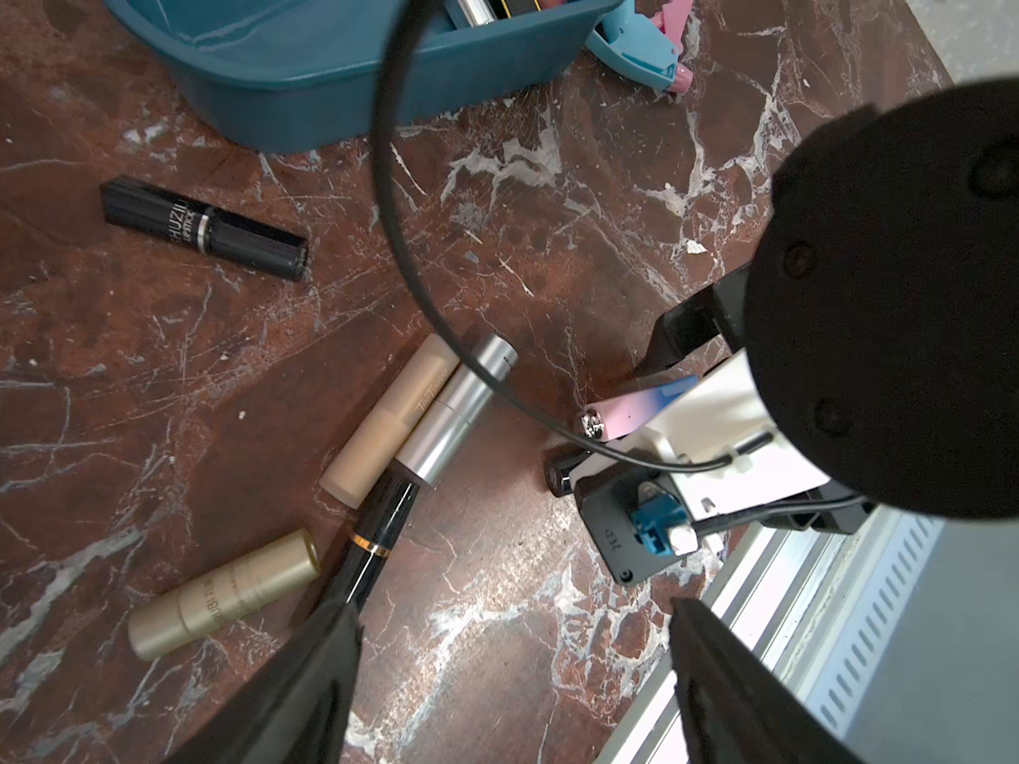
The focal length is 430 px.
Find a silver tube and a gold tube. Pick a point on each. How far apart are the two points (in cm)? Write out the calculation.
Silver tube: at (456, 410), depth ≈ 20.4 cm
Gold tube: at (220, 594), depth ≈ 16.7 cm
Gap across the image ≈ 10.9 cm
Depth gap = 20.4 - 16.7 = 3.7 cm
Straight-line distance = sqrt(gap across the image^2 + depth gap^2) = sqrt(10.9^2 + 3.7^2) = 11.5 cm
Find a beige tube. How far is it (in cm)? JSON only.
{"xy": [393, 423], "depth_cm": 19.7}
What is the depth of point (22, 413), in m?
0.169
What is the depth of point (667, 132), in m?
0.298
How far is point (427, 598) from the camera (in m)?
0.208
